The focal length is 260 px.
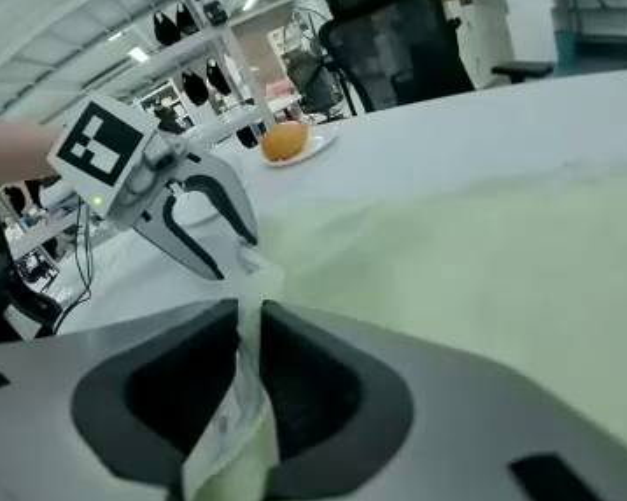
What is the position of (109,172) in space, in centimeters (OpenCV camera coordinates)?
(-15.2, -5.2, 15.5)

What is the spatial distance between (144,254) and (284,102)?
245.2 cm

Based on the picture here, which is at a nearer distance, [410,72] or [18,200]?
[410,72]

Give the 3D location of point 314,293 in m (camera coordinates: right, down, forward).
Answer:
(0.001, 0.036, 0.228)

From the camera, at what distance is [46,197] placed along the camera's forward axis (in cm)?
87.4

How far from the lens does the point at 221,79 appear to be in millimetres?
1340

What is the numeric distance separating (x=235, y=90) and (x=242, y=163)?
3.915 feet

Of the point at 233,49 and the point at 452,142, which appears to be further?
the point at 233,49

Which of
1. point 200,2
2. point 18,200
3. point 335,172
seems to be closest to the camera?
point 335,172

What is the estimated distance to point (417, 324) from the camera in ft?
0.596

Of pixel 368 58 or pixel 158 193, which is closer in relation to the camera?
pixel 158 193

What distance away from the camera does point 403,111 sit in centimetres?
43.2

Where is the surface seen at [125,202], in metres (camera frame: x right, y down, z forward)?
(-0.158, -0.034, 0.185)

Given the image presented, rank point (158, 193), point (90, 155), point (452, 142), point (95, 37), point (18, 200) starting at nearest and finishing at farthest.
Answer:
point (90, 155) < point (158, 193) < point (452, 142) < point (95, 37) < point (18, 200)

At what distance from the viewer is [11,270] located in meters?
0.641

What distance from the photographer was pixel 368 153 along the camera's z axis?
371 mm

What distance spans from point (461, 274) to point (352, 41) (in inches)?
40.61

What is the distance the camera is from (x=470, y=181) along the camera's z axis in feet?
0.827

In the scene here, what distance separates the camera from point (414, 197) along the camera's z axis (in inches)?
10.64

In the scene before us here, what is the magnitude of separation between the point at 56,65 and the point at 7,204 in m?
1.070

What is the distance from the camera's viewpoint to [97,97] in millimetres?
129

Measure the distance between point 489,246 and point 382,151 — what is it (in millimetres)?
214

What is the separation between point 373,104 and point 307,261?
92.3 cm
